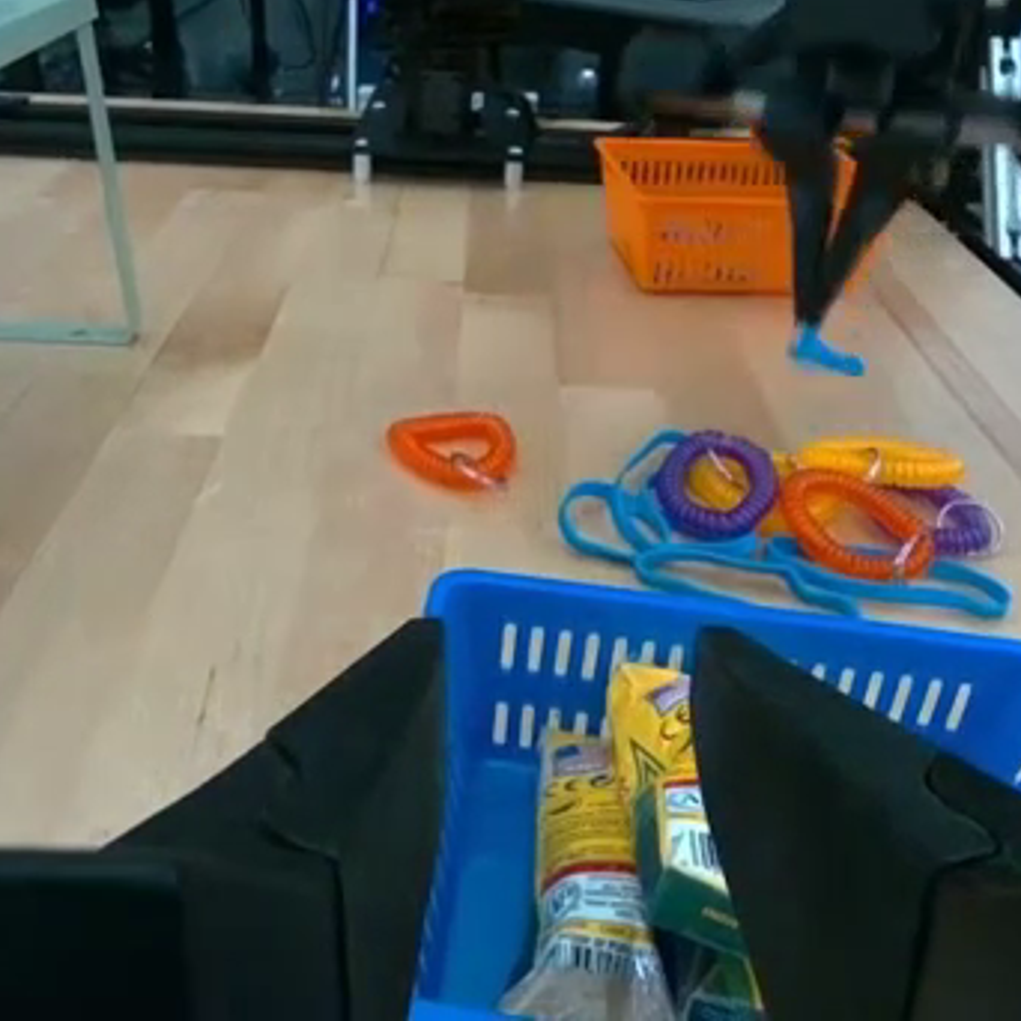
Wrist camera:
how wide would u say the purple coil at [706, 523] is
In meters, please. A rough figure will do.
0.04 meters

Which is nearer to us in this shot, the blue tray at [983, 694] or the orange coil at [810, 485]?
the blue tray

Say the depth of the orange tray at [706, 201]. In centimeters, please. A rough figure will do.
50 centimeters

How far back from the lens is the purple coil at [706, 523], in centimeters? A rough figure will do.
35 centimeters

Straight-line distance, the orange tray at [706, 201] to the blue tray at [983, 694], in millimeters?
329 millimeters

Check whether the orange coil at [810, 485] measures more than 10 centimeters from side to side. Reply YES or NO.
NO

